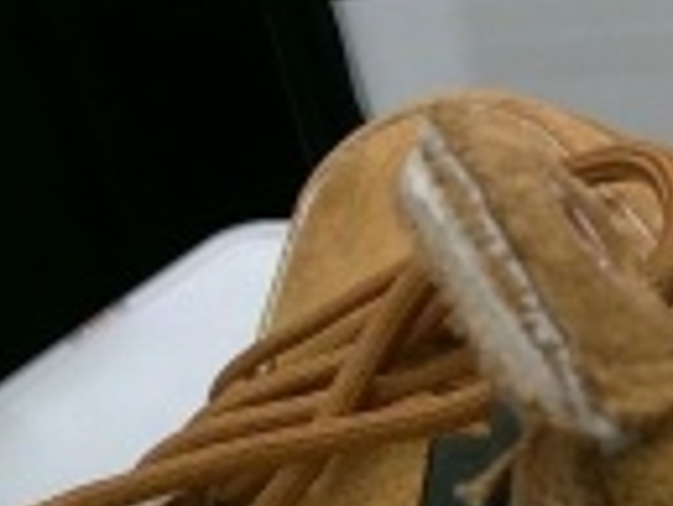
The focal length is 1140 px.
[INFO] viewer distance to the spot at pixel (2, 190): 1.61 m.
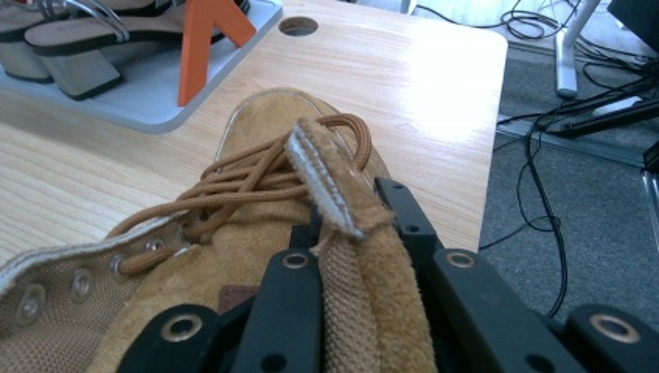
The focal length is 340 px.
[INFO] viewer distance to the spot at pixel (41, 224): 0.25 m.
